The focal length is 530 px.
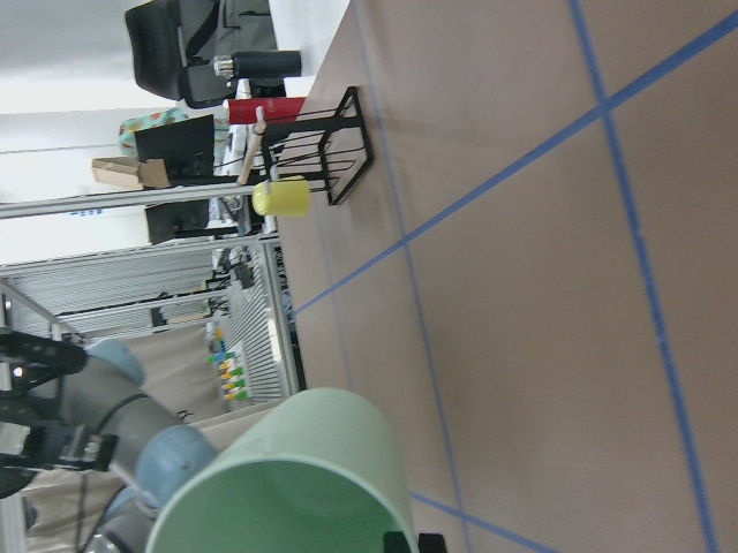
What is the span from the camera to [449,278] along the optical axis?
0.695m

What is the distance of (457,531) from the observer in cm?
78.5

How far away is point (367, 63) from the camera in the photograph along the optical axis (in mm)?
824

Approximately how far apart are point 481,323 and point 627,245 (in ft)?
0.794

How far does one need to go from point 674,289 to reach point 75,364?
52.0 cm

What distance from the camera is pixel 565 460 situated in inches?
21.14

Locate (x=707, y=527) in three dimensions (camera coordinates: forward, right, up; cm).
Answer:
(39.6, 25.3, -19.0)

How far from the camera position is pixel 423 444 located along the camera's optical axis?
0.847 m

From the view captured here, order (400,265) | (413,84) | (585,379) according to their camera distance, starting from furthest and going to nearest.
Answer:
1. (400,265)
2. (413,84)
3. (585,379)

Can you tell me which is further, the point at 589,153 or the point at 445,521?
the point at 445,521

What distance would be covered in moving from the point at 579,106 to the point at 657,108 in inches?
2.98

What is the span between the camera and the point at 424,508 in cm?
87.7

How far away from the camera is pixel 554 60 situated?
0.467 meters

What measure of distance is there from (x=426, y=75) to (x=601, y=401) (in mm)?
432

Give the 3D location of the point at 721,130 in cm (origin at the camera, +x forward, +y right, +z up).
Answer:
(34.3, 22.8, 9.3)

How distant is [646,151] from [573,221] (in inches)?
3.71

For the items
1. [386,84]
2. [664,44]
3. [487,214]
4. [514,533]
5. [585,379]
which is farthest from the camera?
[386,84]

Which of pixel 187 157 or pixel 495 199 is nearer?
pixel 495 199

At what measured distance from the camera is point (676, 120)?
37.1 centimetres

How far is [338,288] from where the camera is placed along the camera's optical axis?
44.78 inches

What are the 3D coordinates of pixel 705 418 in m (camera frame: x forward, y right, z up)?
(0.385, 0.244, -0.105)

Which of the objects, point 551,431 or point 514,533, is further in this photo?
point 514,533

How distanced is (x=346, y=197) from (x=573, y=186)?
58.0cm
